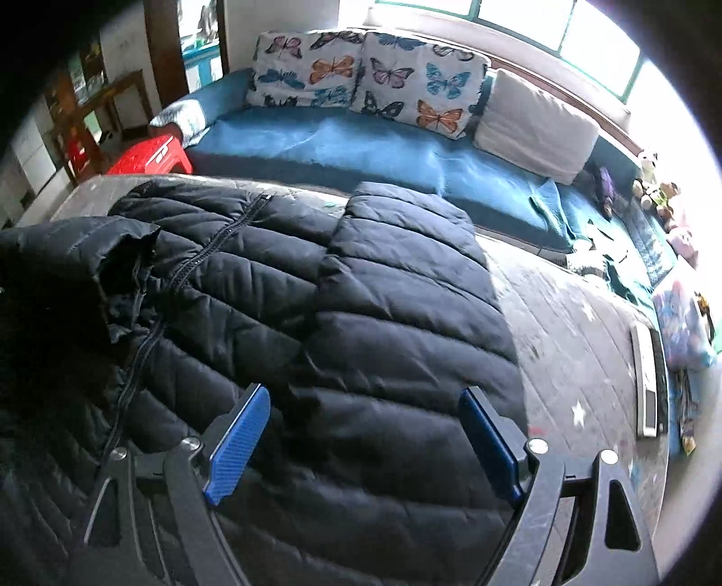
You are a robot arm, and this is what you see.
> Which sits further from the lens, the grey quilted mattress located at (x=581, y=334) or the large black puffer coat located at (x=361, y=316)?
The grey quilted mattress
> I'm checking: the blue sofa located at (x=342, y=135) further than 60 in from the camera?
No
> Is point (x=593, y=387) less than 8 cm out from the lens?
No
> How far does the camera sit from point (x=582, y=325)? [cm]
22.5 cm
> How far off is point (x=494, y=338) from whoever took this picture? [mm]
155 mm
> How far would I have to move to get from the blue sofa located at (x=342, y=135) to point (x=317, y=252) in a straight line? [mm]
859 mm
